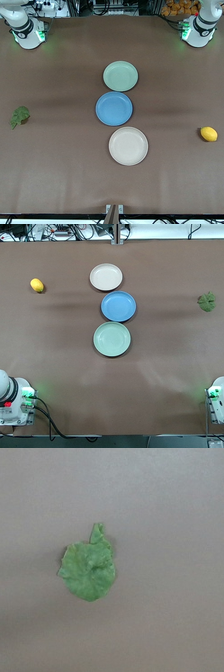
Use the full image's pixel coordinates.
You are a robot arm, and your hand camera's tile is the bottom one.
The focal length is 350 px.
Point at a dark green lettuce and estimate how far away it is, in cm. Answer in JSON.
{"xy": [89, 570], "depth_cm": 61.2}
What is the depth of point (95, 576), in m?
0.616
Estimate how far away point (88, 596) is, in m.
0.625
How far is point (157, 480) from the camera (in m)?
0.595
